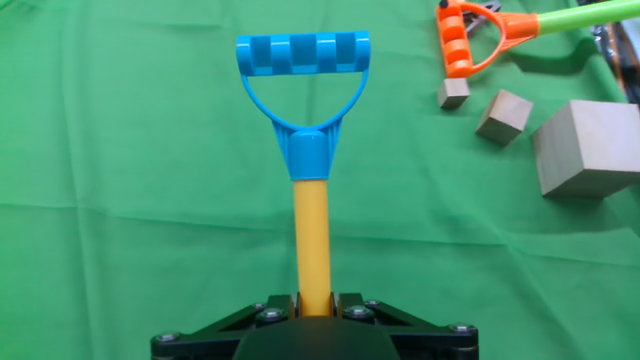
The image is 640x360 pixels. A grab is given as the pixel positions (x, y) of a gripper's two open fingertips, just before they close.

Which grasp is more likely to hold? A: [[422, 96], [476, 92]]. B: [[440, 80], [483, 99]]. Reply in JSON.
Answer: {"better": "A", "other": "slips"}

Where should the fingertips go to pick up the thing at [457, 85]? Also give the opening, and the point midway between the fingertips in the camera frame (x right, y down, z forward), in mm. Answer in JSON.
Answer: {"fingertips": [[427, 96], [472, 96]], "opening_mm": 43, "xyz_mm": [116, -72, 414]}

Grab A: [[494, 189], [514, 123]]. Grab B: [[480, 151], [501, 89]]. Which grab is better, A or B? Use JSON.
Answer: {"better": "B", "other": "finger_hits_object"}

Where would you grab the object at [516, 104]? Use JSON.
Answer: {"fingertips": [[493, 85], [506, 164]]}

